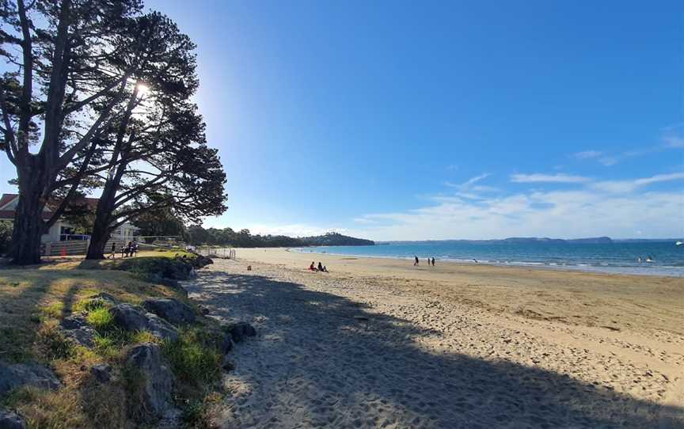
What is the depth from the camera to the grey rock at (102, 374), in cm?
382.8
